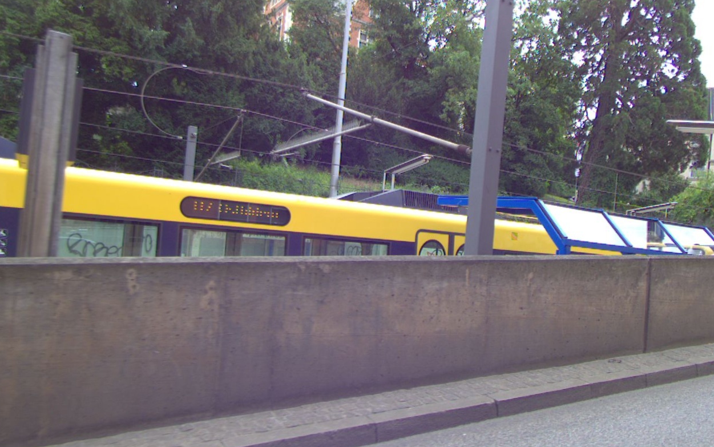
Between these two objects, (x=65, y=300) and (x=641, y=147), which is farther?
(x=641, y=147)

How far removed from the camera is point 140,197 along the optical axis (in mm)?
6655

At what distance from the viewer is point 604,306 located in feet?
20.2

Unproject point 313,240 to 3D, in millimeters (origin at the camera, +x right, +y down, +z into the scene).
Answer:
(-825, 318, 10536)

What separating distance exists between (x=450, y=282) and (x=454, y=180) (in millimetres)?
32723

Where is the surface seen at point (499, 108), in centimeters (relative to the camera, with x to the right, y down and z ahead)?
(138, -106, 549)

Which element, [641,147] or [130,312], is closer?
[130,312]

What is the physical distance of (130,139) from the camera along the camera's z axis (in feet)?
75.8

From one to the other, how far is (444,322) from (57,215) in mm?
3175

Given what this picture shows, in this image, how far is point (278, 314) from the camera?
4.13 meters

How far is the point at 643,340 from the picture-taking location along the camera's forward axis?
655cm

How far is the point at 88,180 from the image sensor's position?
631 centimetres

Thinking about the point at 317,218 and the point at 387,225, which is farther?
the point at 387,225

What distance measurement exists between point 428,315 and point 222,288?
1871 mm

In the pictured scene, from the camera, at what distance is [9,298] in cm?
323

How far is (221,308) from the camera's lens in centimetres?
390

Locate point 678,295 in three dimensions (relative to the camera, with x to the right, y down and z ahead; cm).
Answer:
(395, 85, 692)

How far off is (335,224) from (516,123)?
109ft

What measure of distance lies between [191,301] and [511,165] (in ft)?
136

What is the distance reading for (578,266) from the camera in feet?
19.5

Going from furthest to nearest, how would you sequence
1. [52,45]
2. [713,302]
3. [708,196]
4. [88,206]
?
[708,196] > [713,302] > [88,206] > [52,45]

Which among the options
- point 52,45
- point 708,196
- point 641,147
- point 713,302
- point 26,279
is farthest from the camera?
point 641,147

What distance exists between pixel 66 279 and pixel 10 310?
0.33 meters
